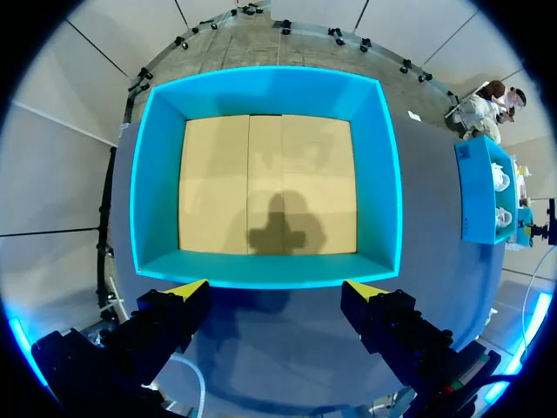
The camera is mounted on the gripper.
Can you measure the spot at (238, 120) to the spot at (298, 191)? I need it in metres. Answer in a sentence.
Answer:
That's roughly 0.190 m.
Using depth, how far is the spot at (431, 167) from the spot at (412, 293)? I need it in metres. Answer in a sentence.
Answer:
It's about 0.329 m.
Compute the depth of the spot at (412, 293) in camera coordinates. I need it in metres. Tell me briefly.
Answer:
Somewhere near 0.345 m.
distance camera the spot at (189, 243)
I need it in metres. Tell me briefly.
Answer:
Approximately 0.337 m.
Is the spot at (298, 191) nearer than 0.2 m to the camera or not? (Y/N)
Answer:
N
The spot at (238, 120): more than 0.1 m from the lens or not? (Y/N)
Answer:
Y
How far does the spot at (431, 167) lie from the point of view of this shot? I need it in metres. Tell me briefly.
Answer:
0.346 m from the camera.
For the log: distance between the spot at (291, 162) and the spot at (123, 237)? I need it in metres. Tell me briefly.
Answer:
Somewhere around 0.441 m.
